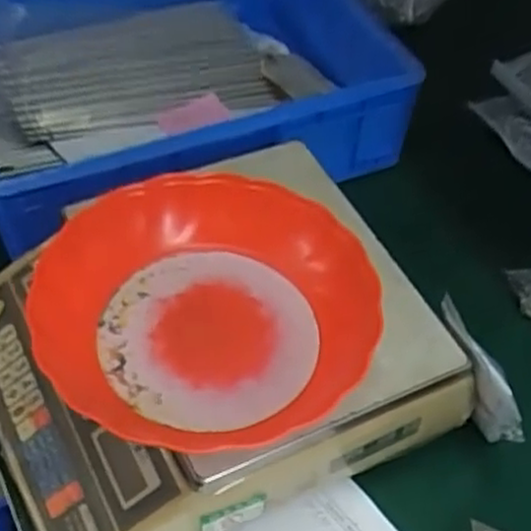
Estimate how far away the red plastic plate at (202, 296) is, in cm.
48.9
